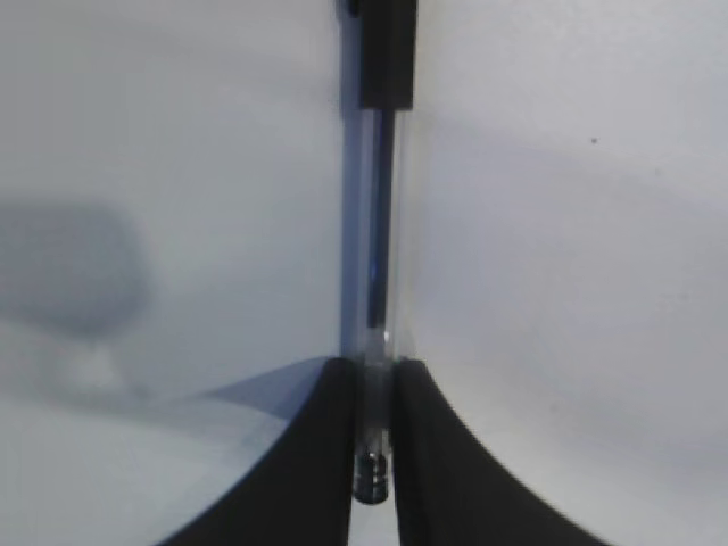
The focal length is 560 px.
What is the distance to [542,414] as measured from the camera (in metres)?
0.124

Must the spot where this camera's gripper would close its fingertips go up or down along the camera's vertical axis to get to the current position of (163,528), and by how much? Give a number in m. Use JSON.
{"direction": "down", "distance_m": 0.028}

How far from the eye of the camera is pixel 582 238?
4.55 inches

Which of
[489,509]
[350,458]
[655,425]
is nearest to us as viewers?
[489,509]

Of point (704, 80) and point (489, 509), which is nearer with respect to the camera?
point (489, 509)

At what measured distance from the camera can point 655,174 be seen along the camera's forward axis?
0.372 ft

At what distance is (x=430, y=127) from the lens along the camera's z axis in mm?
108

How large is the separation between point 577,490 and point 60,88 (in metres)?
0.136

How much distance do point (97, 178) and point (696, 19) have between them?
117 mm

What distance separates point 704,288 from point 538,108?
5.3 centimetres

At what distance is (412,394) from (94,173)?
7.2cm

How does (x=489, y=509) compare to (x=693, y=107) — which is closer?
(x=489, y=509)

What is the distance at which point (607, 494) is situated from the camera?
0.130 meters

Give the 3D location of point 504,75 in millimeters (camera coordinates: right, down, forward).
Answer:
(27, -34, 107)

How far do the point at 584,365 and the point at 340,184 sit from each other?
66 mm

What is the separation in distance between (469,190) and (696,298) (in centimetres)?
5.5

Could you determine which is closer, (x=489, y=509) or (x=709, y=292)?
(x=489, y=509)

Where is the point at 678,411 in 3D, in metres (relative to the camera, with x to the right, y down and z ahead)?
(0.070, 0.035, 0.127)

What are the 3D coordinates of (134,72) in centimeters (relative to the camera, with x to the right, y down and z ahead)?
(-4.2, -3.3, 10.2)

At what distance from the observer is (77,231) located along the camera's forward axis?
0.108m

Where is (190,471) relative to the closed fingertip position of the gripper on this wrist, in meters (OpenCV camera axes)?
(-0.040, 0.015, 0.001)

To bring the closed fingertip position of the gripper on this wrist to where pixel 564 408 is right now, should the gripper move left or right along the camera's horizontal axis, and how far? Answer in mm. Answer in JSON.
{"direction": "right", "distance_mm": 42}

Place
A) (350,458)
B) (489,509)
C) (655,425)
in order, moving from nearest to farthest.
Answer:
(489,509) → (350,458) → (655,425)

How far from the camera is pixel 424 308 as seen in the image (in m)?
0.116

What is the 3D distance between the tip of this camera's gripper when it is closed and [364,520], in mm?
28

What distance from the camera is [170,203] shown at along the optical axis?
0.108 meters

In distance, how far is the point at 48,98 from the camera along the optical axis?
102mm
